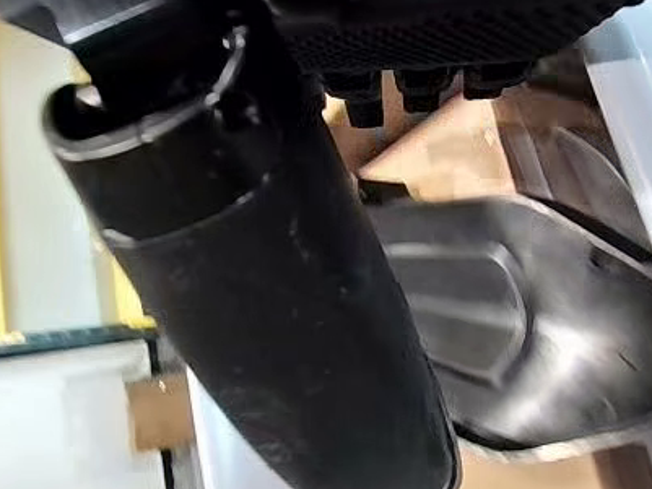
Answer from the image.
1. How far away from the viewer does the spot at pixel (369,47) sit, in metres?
0.07 metres
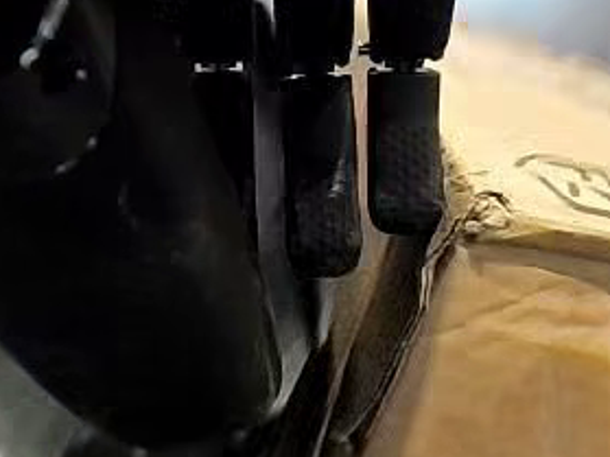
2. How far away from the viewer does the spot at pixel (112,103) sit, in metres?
0.06 metres
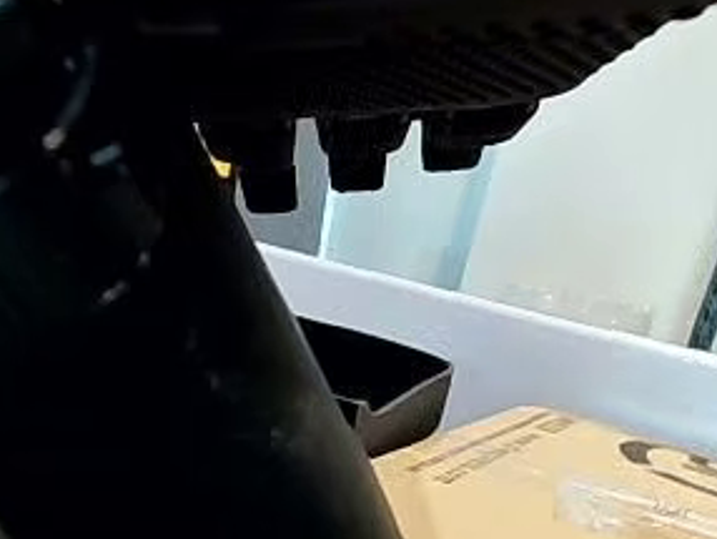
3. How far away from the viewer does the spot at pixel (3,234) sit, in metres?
0.05 metres
